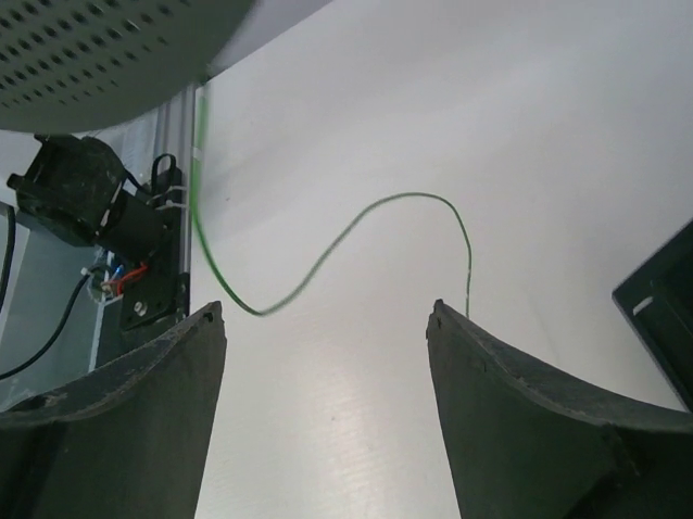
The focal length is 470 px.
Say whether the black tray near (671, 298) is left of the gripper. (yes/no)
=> No.
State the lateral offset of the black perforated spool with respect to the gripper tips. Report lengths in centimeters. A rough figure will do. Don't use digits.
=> Left six centimetres.
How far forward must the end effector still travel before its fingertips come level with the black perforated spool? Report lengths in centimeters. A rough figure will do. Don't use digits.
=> One centimetre.
